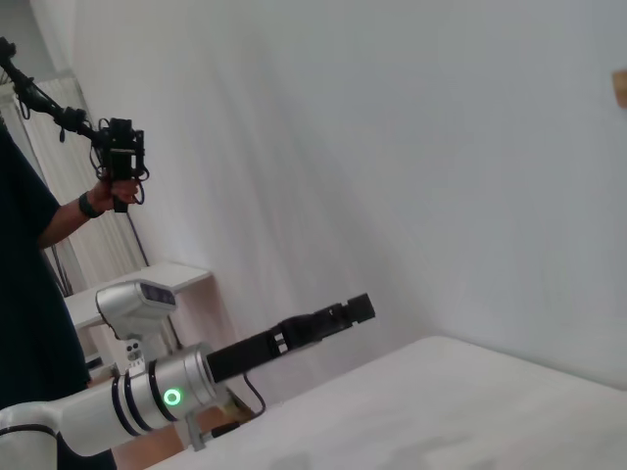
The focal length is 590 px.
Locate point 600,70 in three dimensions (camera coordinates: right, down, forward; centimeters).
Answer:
(26.0, -15.4, 55.6)

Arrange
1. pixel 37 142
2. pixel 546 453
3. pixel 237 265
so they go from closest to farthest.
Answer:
pixel 546 453 → pixel 237 265 → pixel 37 142

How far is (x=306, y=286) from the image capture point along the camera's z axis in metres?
1.31

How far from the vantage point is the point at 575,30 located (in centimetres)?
56.4

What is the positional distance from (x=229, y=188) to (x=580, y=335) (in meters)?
1.03

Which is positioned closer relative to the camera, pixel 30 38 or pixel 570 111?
pixel 570 111

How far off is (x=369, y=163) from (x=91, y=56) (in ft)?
6.19

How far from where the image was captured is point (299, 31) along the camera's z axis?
982mm

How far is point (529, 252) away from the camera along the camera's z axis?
710 mm

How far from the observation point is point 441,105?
2.463ft

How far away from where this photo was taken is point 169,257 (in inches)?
96.11

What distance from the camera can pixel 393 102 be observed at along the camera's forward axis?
0.83 meters

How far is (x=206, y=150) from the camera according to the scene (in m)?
1.60

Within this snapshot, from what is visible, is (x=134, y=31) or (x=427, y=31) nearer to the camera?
(x=427, y=31)

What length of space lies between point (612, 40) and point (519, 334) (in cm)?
38.6

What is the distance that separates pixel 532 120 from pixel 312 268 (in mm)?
688

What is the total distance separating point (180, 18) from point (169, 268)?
1.13 m

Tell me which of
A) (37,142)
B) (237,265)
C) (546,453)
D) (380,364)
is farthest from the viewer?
(37,142)

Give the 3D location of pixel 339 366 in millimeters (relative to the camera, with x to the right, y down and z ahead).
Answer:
(42, 286, 1302)

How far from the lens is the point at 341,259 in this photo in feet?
3.69

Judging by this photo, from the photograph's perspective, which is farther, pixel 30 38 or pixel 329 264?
pixel 30 38

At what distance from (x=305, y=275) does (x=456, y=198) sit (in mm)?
568

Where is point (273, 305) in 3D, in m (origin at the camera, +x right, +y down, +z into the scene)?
(-0.121, 0.178, 1.540)
